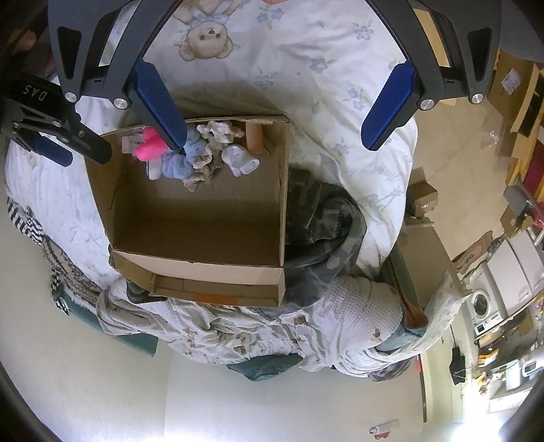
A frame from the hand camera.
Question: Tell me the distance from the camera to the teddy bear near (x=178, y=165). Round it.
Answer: About 27cm.

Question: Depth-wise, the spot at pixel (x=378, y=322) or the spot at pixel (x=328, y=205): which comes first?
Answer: The spot at pixel (x=328, y=205).

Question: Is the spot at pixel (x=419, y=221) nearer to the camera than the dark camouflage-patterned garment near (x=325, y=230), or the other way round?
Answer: The dark camouflage-patterned garment near (x=325, y=230).

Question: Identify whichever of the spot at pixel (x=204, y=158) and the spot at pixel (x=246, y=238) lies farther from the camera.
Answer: The spot at pixel (x=246, y=238).

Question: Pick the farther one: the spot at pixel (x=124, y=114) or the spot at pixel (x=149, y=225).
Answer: The spot at pixel (x=149, y=225).

